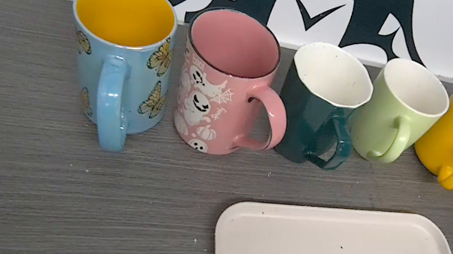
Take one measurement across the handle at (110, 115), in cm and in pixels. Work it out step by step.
Physical size ≈ 7.5 cm
Opposite edges: (109, 150), (112, 56)
Apparent size = √((112 - 109)² + (150 - 56)²) = 94 px
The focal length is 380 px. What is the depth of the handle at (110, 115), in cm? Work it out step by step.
Distance from the camera = focal length × physical size / apparent size = 380 × 7.5 / 94 = 30.3 cm
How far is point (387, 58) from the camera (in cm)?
65.4
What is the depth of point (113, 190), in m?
0.364
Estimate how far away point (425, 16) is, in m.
0.600
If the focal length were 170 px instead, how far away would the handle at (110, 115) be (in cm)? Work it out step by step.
Distance from the camera = focal length × physical size / apparent size = 170 × 7.5 / 94 = 13.6 cm
